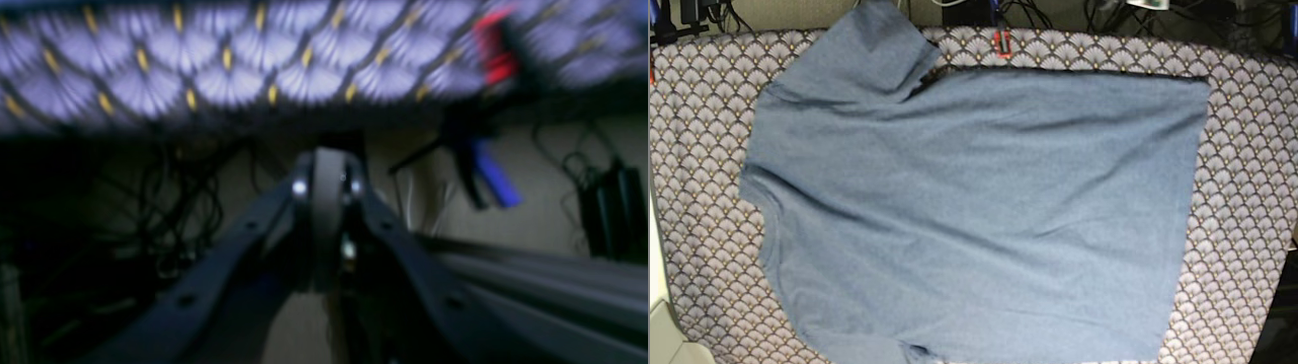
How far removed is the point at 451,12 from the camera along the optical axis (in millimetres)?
179

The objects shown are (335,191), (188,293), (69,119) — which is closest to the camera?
(188,293)

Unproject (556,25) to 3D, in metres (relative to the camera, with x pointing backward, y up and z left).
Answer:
(-0.183, 0.083, -0.124)

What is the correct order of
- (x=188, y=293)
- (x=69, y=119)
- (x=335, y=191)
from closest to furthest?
(x=188, y=293), (x=335, y=191), (x=69, y=119)

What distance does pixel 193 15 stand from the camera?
6.65 inches

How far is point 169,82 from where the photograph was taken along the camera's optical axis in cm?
16.4

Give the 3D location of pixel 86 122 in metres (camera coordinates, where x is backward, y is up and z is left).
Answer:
(-0.160, 0.028, 0.114)

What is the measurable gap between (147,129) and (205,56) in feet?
0.155

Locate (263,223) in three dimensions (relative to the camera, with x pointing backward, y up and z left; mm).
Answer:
(-87, -11, 16)

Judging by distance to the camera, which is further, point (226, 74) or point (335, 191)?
point (226, 74)

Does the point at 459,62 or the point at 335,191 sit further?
the point at 459,62

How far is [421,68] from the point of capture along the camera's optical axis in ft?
0.579

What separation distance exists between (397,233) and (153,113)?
0.445 feet

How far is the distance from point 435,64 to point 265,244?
141 millimetres

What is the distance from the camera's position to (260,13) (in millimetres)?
174

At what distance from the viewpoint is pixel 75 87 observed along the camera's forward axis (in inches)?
6.29

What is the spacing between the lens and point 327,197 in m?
0.103

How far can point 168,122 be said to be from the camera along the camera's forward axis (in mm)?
166

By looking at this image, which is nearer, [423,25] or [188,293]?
[188,293]

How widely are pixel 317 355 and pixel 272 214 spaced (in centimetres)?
84.3

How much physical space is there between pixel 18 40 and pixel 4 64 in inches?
0.50

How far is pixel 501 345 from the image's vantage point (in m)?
0.053
